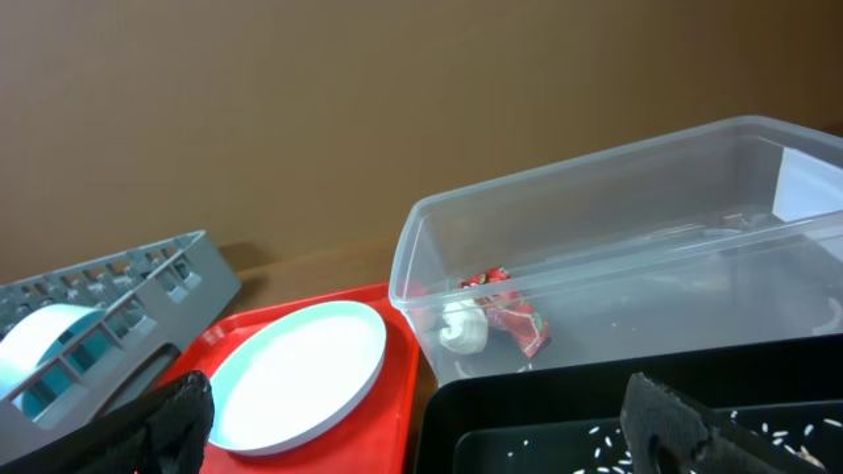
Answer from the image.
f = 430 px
Question: What forward advance puts the fingertips level with the plate at column 291, row 382? Use millimetres.
Answer: 239 mm

Question: Need the vertical delta between the gripper's pointing axis and the red serving tray at column 361, row 447 in end-effector coordinates. Use millimetres.
Answer: 202 mm down

Question: In the direction the gripper is pointing, how far off is the red serving tray at column 361, row 447? Use millimetres.
Answer: 150 mm

Question: In this wrist-cam shot, is the red serving tray at column 361, row 447 right of the fingers?
Answer: no

Question: am i left of the plate at column 291, row 382
Answer: no

